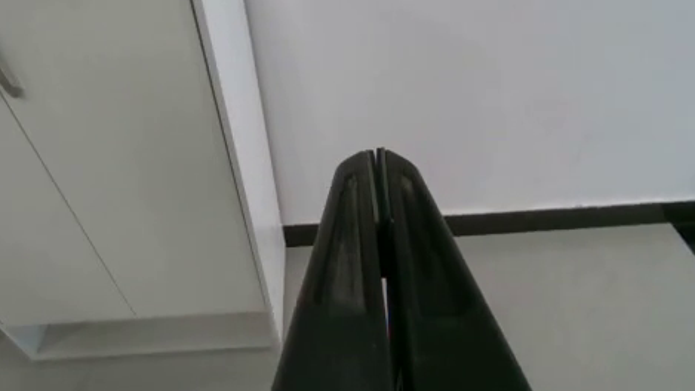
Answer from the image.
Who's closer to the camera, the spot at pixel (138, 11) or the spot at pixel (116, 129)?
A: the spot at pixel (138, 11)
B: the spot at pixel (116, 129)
A
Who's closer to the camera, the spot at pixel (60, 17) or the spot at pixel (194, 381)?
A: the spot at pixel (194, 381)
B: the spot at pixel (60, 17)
B
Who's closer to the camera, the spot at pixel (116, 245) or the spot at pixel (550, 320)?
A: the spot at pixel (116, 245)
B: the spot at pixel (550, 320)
A
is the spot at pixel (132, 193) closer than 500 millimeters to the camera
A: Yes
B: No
B
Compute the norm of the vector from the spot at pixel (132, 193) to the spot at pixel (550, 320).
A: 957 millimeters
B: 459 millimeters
A
